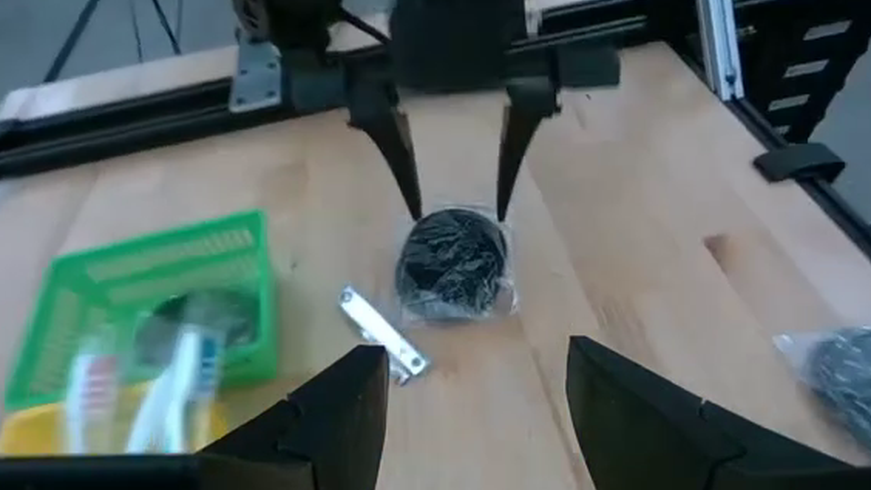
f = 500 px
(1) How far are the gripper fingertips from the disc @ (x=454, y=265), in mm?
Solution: 244
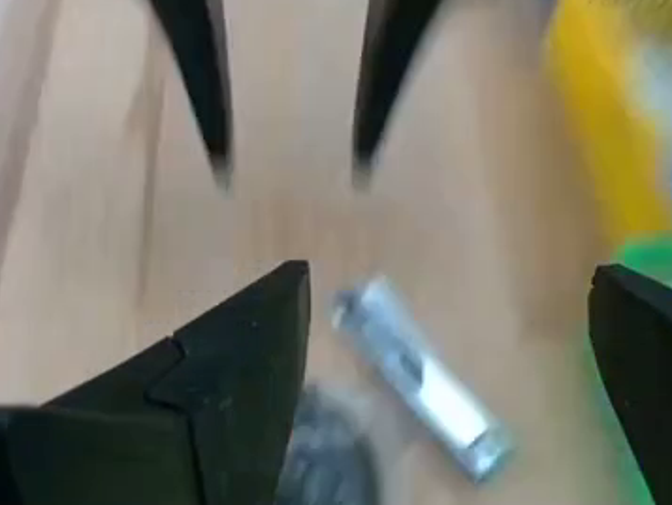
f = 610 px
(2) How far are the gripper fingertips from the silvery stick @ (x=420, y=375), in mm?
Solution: 118
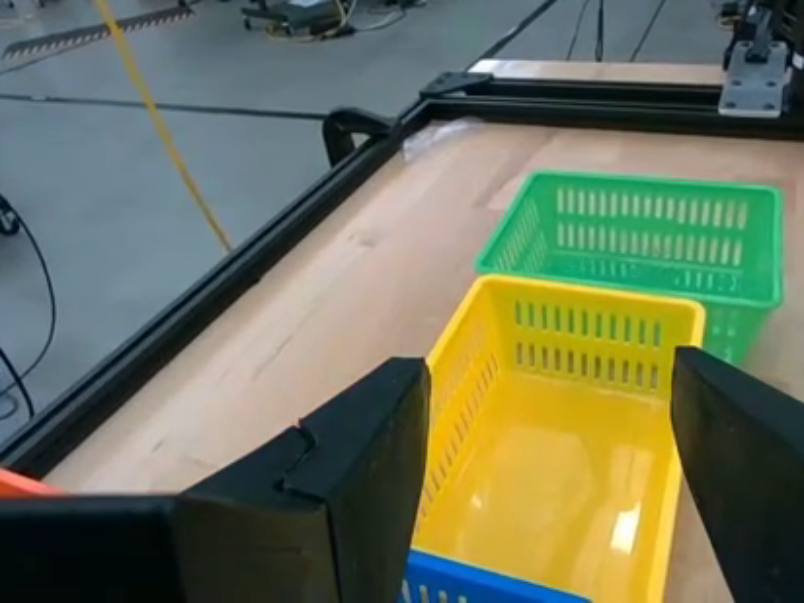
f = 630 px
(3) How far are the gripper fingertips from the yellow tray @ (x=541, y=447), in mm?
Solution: 206
